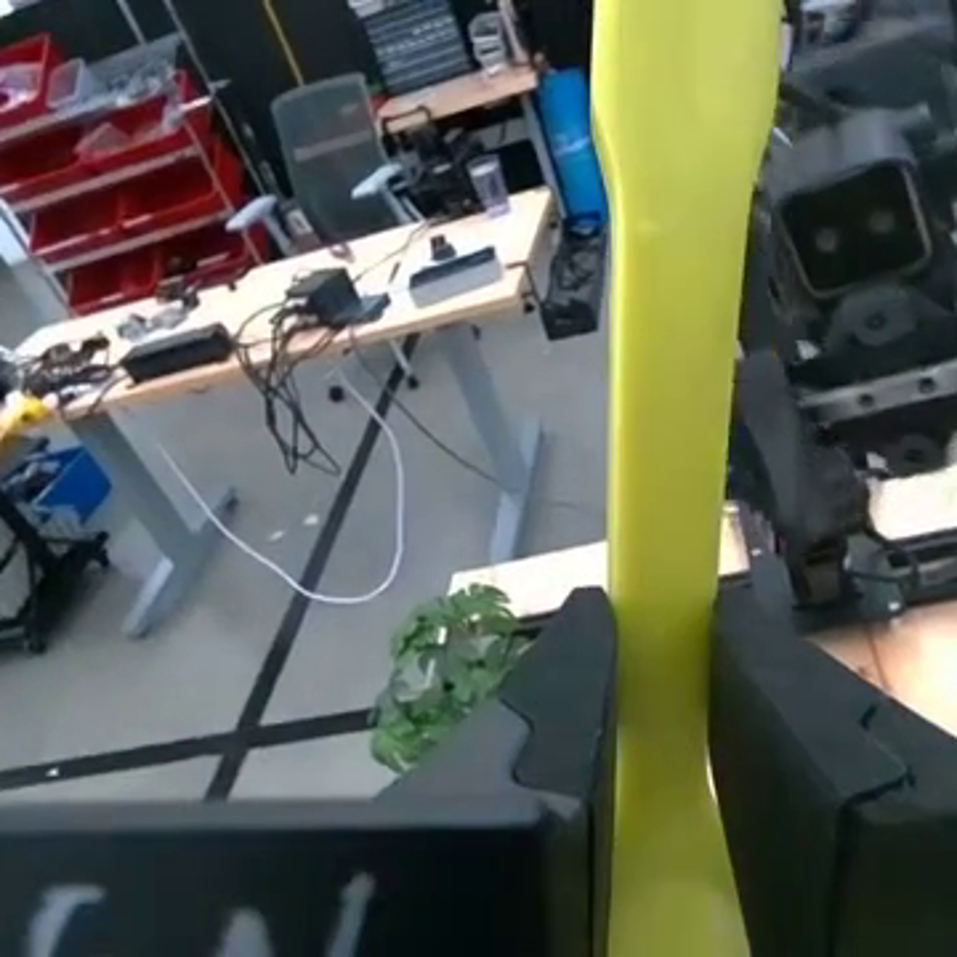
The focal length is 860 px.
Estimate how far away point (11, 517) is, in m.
2.73
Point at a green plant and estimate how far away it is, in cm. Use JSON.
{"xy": [458, 647], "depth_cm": 75.0}
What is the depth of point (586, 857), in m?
0.06
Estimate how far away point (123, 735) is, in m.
2.32
